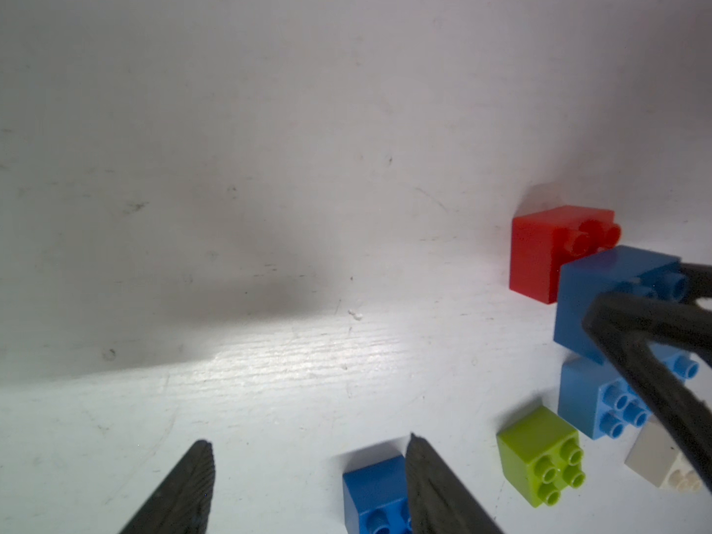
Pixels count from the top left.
| the red brick at pixel (547,250) depth (from camera) | 13.8 cm |
| point (670,221) z distance from camera | 18.7 cm |
| measured distance the red brick at pixel (547,250) to the held brick at pixel (597,296) | 2.3 cm |
| proximity winner the held brick at pixel (597,296) vs point (645,188) | the held brick at pixel (597,296) |
| measured depth of point (483,352) | 16.3 cm |
| measured depth of point (378,174) | 11.9 cm |
| depth diff point (525,103) - point (106,129) | 4.9 cm |
| straight-line distance point (106,129) to point (502,127) | 13.4 cm |
